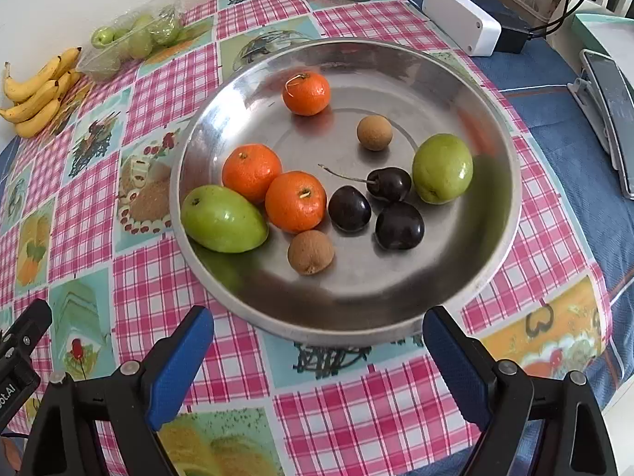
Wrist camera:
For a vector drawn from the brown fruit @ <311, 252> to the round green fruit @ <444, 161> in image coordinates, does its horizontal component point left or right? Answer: right
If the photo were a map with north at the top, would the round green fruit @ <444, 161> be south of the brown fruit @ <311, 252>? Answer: no
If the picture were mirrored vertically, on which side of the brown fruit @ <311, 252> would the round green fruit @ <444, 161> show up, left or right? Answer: right
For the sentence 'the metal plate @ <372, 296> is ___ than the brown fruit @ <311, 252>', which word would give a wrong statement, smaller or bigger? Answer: smaller
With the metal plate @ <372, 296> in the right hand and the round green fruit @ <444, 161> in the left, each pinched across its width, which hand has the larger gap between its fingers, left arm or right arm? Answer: right arm
